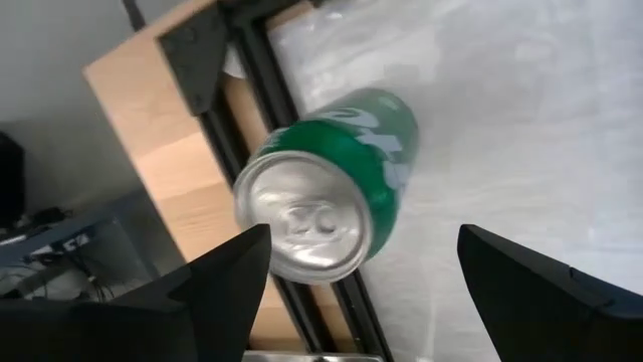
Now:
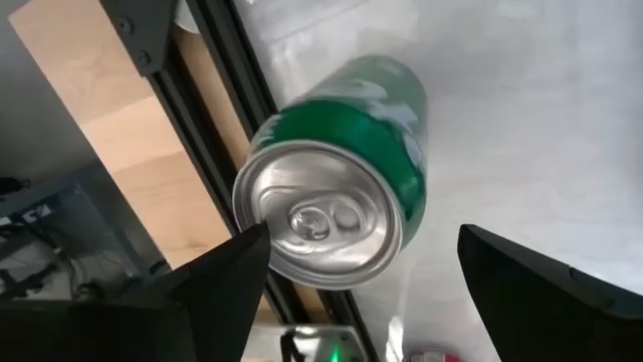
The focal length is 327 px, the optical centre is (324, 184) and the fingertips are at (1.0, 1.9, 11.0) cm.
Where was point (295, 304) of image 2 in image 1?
[323, 332]
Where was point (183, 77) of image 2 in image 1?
[227, 117]
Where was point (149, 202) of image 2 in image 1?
[188, 230]
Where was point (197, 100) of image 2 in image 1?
[238, 135]
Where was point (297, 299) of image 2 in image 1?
[325, 327]
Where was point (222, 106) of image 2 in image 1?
[260, 140]
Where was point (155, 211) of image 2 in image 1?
[193, 238]
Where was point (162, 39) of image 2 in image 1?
[211, 84]
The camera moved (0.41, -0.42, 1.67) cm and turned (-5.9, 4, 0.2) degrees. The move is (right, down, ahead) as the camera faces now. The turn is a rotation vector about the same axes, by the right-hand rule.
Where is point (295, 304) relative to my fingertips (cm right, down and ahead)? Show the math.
In image 1: (323, 332)
Lens distortion: small
With the camera's turn undone = (323, 332) rotated by (5.9, -4, -0.2) degrees = (301, 293)
Parallax in y = 293 - 304 = -11 px
Pixels from centre = 293 - 184 = 109 px
Depth = (focal length * move down - pixels from centre * move ahead) / parallax = (327 * (-0.42) - 109 * 1.67) / (-11) = (-137.34 - 182.03) / (-11) = -319.37 / (-11) = 29.0 cm
Right of the camera = (x - centre x) * depth / focal length = (295 - 324) * 29.0 / 327 = -2.6 cm
Down from the camera = (y - centre y) * depth / focal length = (304 - 184) * 29.0 / 327 = 10.6 cm
Offset = (right, down, depth) - fingertips = (-2.6, 10.6, 29.0) - (1.0, 1.9, 11.0) = (-3.6, 8.7, 18.0) cm
Would closing now pinch that exact spot? no
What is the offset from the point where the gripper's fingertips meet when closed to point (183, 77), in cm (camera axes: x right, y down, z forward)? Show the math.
In image 1: (227, 117)
Lens distortion: small
With the camera's turn undone = (227, 117) rotated by (5.9, -4, -0.2) degrees = (198, 79)
Parallax in x = 198 - 183 = 15 px
Pixels from centre = 198 - 324 = -126 px
Depth = (focal length * move right - pixels from centre * move ahead) / parallax = (327 * 0.41 - (-126) * 1.67) / 15 = (134.07 - (-210.42)) / 15 = 344.49 / 15 = 23.0 cm
Right of the camera = (x - centre x) * depth / focal length = (183 - 324) * 23.0 / 327 = -9.9 cm
Down from the camera = (y - centre y) * depth / focal length = (77 - 184) * 23.0 / 327 = -7.5 cm
Offset = (right, down, depth) - fingertips = (-9.9, -7.5, 23.0) - (1.0, 1.9, 11.0) = (-10.9, -9.4, 12.0) cm
Would closing now pinch that exact spot? no
